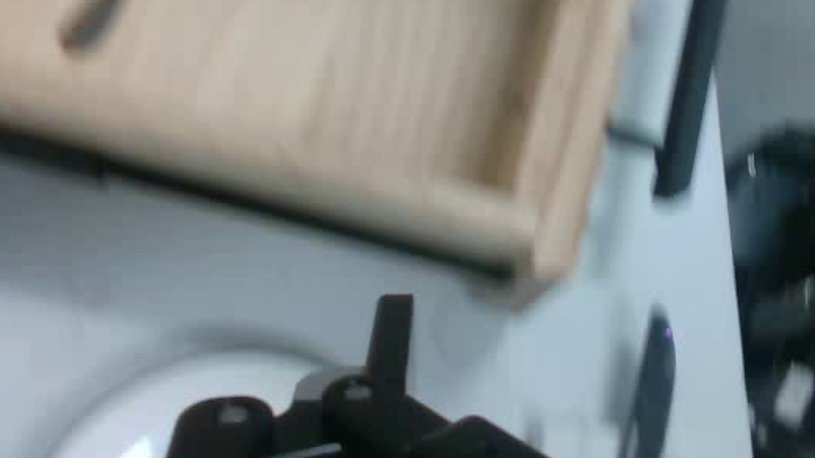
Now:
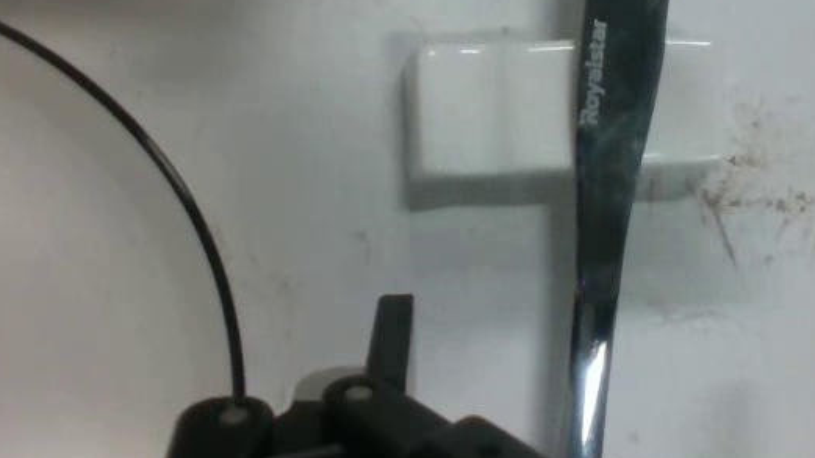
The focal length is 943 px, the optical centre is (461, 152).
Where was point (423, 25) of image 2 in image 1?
[542, 408]
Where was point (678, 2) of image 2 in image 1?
[672, 416]
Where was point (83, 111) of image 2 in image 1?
hidden
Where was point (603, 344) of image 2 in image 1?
out of view
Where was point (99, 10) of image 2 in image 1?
hidden
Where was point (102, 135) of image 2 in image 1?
hidden
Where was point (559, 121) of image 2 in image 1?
out of view
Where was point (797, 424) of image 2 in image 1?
out of view
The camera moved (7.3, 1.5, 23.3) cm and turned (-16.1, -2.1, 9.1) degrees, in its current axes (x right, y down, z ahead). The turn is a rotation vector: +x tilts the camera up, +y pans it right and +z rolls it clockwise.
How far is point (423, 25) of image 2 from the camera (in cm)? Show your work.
Match in image 1: (542, 408)
Lens distortion: small
Without the rotation = (542, 408) rotated by (16.1, 2.1, -9.1) degrees = (591, 120)
Parallax in x = 591 - 423 = 168 px
Pixels from centre = 591 - 461 = 130 px
Depth = (focal length * move right - pixels from centre * move ahead) / parallax = (943 * 7.3 - 130 * 23.3) / 168 = (6883.9 - 3029) / 168 = 3854.9 / 168 = 22.9 cm
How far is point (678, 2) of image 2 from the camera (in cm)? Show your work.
Match in image 1: (672, 416)
Lens distortion: small
Without the rotation = (672, 416) rotated by (16.1, 2.1, -9.1) degrees = (719, 108)
Parallax in y = 108 - 2 = 106 px
Pixels from centre = 108 - 152 = -44 px
Depth = (focal length * move down - pixels from centre * move ahead) / parallax = (943 * 1.5 - (-44) * 23.3) / 106 = (1414.5 - (-1025.2)) / 106 = 2439.7 / 106 = 23.0 cm
